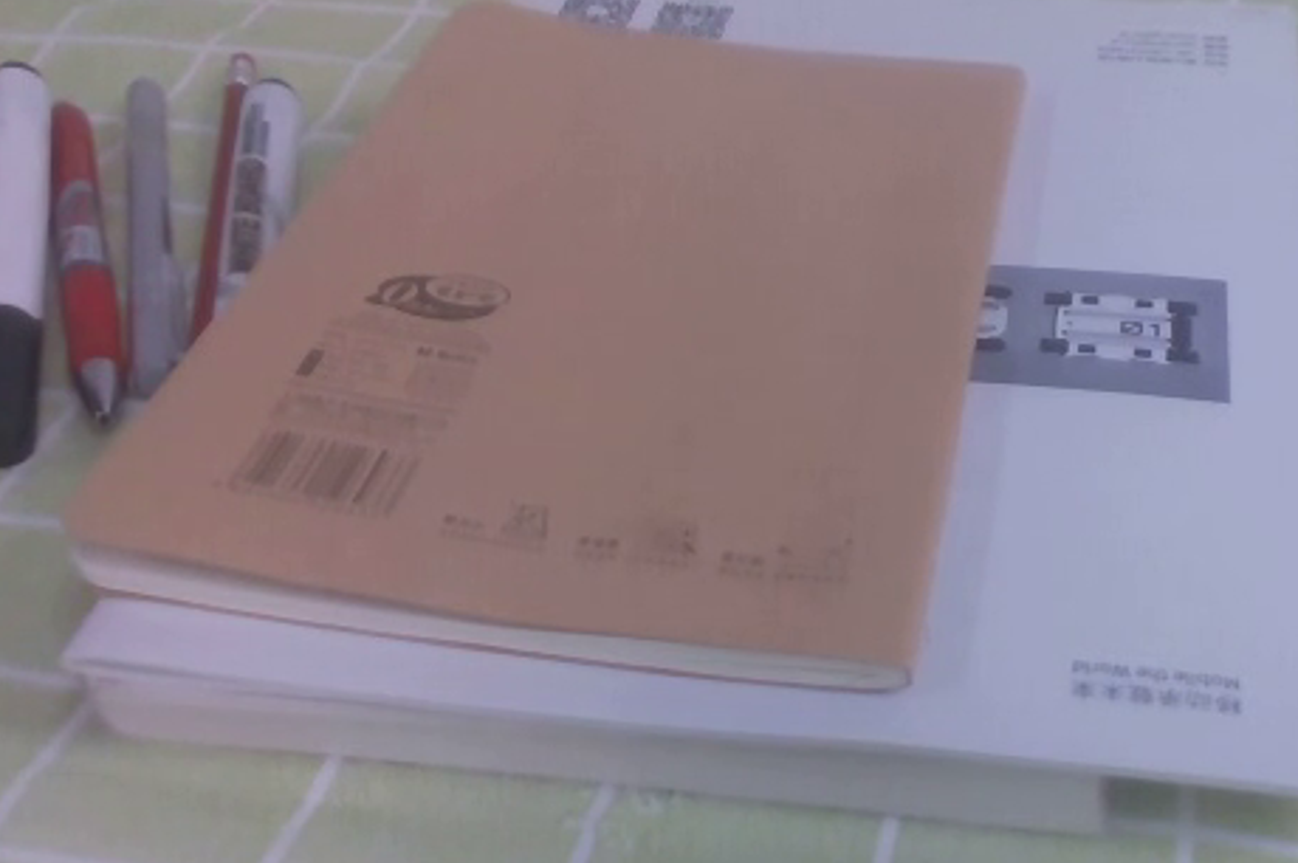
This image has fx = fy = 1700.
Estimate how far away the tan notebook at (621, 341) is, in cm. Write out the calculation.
Actual size ≈ 14.0 cm
Endpoints: (241, 294), (964, 384)
Size in pixels = √((964 - 241)² + (384 - 294)²) = 729 px
Distance from the camera = focal length · actual size / size in pixels = 1700 · 14.0 / 729 = 32.6 cm
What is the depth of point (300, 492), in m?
0.292
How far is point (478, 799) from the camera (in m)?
0.284
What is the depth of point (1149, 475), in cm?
31.4
